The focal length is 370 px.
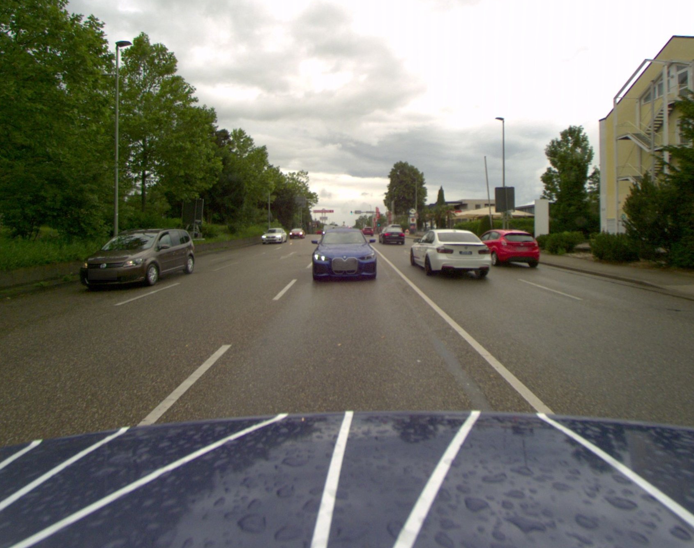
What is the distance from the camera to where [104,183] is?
14.9 metres

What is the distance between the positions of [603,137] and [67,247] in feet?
127

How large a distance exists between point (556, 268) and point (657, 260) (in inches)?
153

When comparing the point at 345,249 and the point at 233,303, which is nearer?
the point at 233,303

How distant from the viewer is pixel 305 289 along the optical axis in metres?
10.0

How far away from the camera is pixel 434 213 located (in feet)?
168

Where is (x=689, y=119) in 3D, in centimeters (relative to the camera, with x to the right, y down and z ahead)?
(1032, -465, 1068)

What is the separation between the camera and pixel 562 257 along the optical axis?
17955 millimetres

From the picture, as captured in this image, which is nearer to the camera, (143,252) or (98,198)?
(143,252)

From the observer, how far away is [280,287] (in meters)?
10.5

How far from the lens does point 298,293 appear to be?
944 cm

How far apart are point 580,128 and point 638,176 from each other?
12333mm

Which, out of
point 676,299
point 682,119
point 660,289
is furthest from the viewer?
point 682,119

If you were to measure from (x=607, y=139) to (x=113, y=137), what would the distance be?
121 feet

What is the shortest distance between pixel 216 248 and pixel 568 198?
110 feet

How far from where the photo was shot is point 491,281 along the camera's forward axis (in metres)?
9.90

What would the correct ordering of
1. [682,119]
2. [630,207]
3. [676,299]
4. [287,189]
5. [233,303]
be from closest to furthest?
1. [233,303]
2. [676,299]
3. [682,119]
4. [630,207]
5. [287,189]

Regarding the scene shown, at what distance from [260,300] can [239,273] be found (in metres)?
5.38

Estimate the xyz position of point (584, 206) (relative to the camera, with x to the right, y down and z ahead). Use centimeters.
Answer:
(2334, -678, 3612)

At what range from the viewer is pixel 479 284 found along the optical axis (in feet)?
34.7

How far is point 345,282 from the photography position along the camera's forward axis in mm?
10886

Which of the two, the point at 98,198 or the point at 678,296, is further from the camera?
the point at 98,198

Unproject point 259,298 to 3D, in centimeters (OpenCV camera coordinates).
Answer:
(-210, 52, 905)
